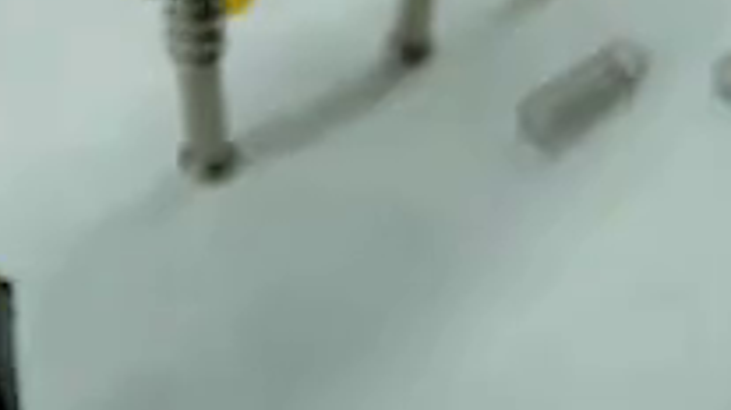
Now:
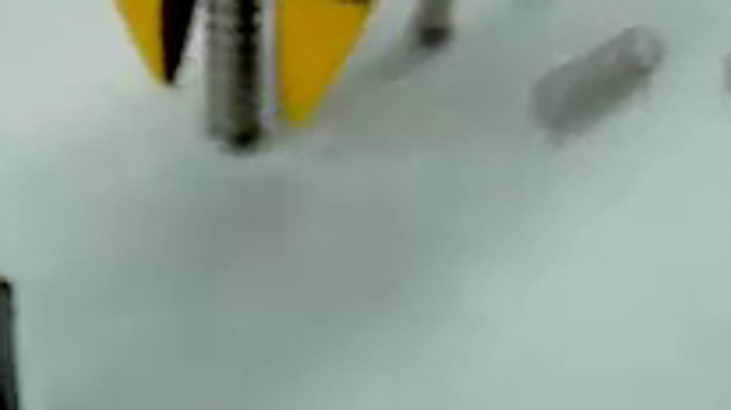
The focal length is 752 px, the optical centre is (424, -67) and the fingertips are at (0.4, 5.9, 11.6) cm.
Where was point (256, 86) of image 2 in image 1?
[222, 107]
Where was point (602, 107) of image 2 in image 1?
[589, 120]
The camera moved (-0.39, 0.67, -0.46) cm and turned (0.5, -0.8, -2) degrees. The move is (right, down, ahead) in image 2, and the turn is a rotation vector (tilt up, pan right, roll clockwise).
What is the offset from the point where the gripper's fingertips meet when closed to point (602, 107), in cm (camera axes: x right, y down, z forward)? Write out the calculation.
Match in image 1: (589, 120)
Lens distortion: too large to triangulate
Depth by eye ≈ 23.9 cm
Right of the camera ≈ 5.9 cm
Down from the camera ≈ 5.8 cm
From the fingertips = (right, down, depth) - fingertips = (5.9, 5.8, 23.9) - (0.4, 5.9, 11.6) = (5.5, -0.1, 12.3) cm
Between the fingers? no
